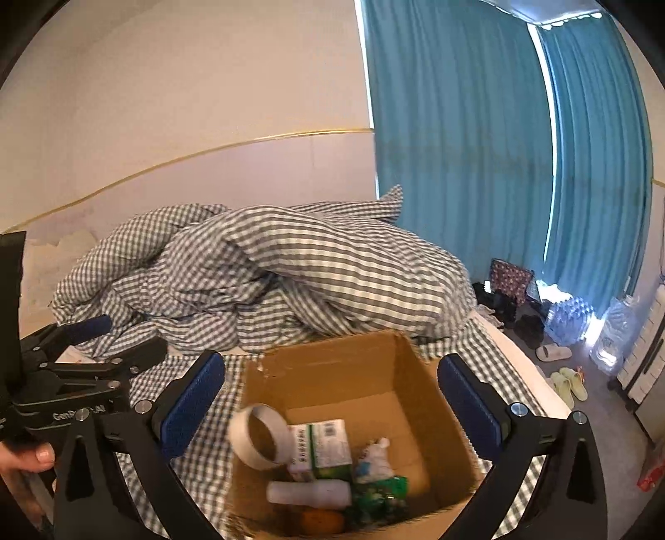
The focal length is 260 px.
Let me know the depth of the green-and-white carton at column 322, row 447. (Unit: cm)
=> 27.2 cm
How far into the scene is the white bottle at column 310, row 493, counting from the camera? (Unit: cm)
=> 22.4 cm
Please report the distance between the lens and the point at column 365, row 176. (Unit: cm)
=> 130.7 cm
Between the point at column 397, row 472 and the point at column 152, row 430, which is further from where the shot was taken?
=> the point at column 397, row 472
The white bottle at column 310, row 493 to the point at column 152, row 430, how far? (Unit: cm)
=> 26.5 cm
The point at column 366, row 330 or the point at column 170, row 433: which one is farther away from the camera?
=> the point at column 366, row 330
